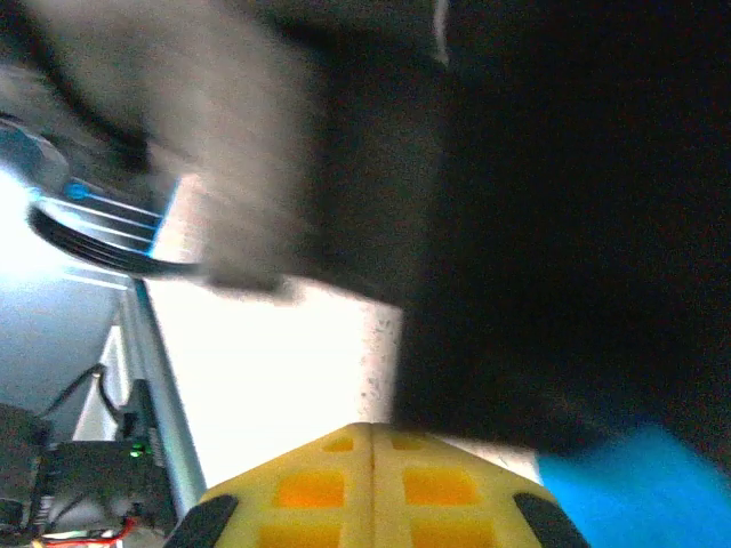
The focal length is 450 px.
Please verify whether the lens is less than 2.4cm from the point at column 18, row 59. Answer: no
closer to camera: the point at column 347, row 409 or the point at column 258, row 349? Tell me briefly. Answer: the point at column 347, row 409
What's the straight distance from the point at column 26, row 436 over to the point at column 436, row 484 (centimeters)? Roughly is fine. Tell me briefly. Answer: I get 35cm.
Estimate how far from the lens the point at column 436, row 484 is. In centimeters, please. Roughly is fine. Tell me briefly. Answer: About 7cm.
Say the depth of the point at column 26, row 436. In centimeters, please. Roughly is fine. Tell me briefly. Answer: 31cm or so.
